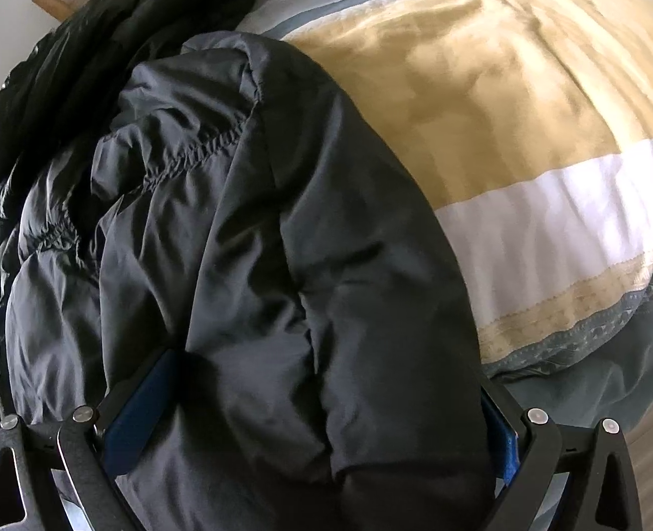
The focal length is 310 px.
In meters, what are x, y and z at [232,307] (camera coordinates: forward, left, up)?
(0.112, 0.036, -0.016)

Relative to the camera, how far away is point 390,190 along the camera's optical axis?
0.383 ft

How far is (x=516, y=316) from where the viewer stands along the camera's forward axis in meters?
0.144

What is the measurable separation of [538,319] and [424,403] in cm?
10.9

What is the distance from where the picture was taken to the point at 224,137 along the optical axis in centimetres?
14.0

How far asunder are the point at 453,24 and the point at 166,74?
0.223 metres

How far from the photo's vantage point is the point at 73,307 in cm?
14.6

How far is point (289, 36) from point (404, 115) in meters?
0.142

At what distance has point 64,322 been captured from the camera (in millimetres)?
144

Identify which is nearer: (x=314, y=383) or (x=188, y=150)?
(x=314, y=383)

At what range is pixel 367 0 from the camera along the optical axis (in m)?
0.203

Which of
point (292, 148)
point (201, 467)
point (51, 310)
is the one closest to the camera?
point (201, 467)

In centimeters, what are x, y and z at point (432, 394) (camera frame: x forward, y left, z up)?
(8.3, -3.2, -3.9)

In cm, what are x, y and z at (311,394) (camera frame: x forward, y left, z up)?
(10.0, 0.5, -4.5)

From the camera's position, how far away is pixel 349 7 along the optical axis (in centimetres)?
20.7

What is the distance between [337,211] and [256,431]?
0.283 ft

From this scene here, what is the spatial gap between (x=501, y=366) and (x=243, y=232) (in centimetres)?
15.8

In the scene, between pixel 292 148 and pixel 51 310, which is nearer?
pixel 292 148

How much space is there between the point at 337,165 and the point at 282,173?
0.076ft

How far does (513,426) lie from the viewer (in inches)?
2.62

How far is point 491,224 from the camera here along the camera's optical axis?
0.486 ft

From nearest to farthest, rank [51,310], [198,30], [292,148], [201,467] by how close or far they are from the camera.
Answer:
[201,467] < [292,148] < [51,310] < [198,30]

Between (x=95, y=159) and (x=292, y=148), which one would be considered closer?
(x=292, y=148)
